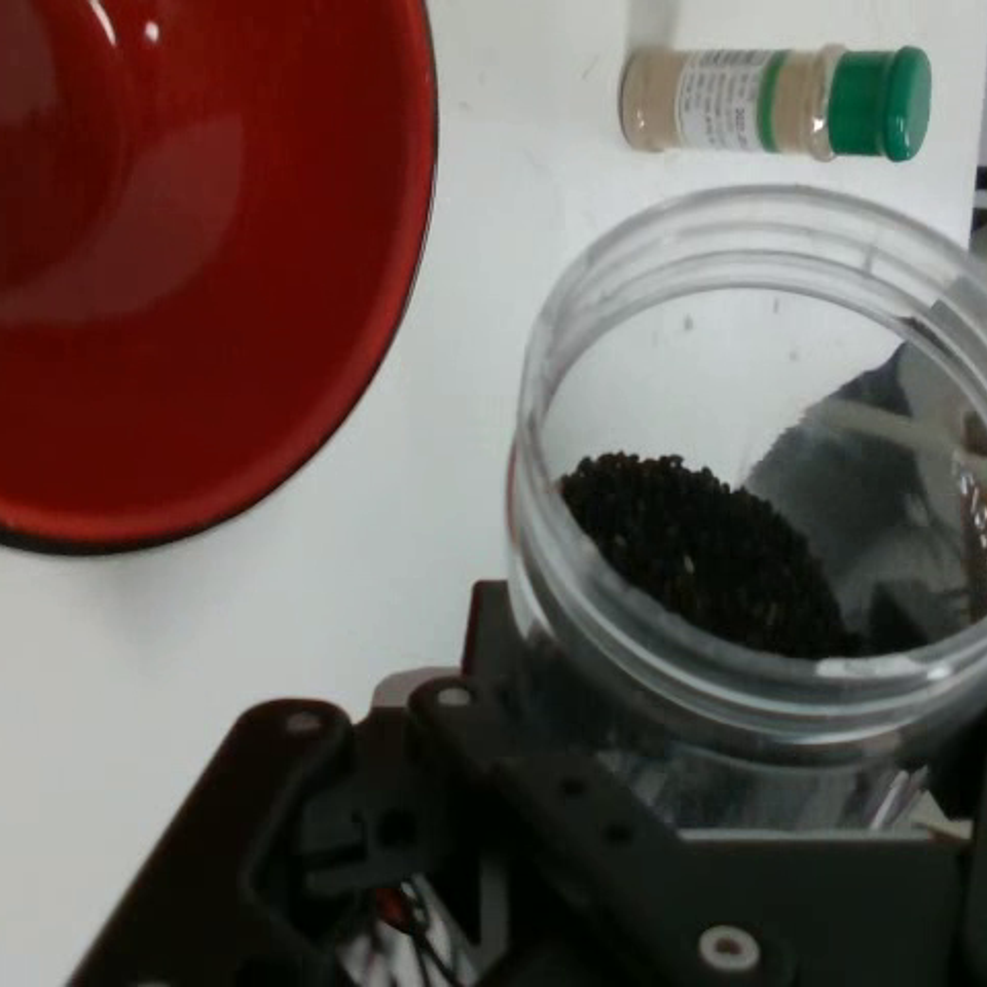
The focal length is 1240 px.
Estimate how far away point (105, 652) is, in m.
0.306
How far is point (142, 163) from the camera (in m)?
0.275
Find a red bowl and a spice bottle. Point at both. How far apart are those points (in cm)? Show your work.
Red bowl: at (136, 216), depth ≈ 27.6 cm
Spice bottle: at (831, 101), depth ≈ 40.5 cm
Difference in the image plane ≈ 19.8 cm
Depth difference = 40.5 − 27.6 = 12.9 cm
Straight-line distance = √(difference in the image plane² + depth difference²) = √(19.8² + 12.9²) = 23.6 cm
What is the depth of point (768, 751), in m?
0.139
